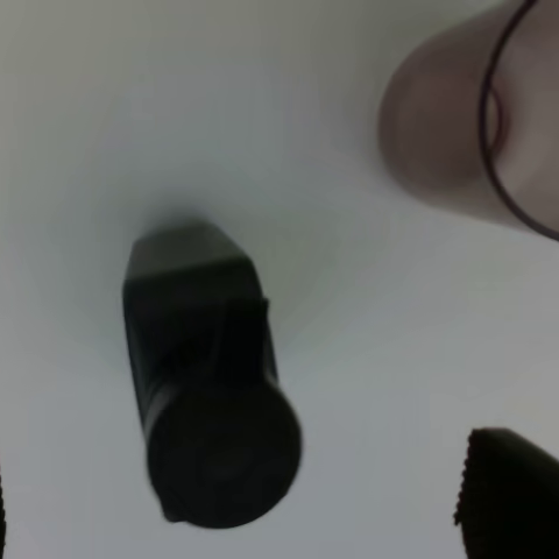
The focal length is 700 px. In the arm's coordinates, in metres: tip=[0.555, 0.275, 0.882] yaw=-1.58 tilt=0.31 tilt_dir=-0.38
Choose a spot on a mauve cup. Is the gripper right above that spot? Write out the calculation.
Mauve cup: at (479, 113)
Where the gripper would land: (229, 450)
Gap right in the image ≈ 0.063 m
Gap up in the image ≈ 0.064 m
Image right, in the arm's axes = (cos(yaw), sin(yaw)) = (cos(-1.58), sin(-1.58)) = (-0.009, -1.000)
Image up, in the arm's axes = (-sin(yaw), cos(yaw)) = (1.000, -0.009)
Move = gap right × image right + gap up × image up = 0.063 × (-0.009, -1.000) + 0.064 × (1.000, -0.009) = (0.063, -0.064) m
Goal = tip + move = (0.555, 0.275) + (0.063, -0.064) = (0.618, 0.211) m
Length of the move = √(0.063² + (-0.064)²) = 0.090 m
Lined up (within 0.02 m)? 0.090 ≥ 0.02, so no
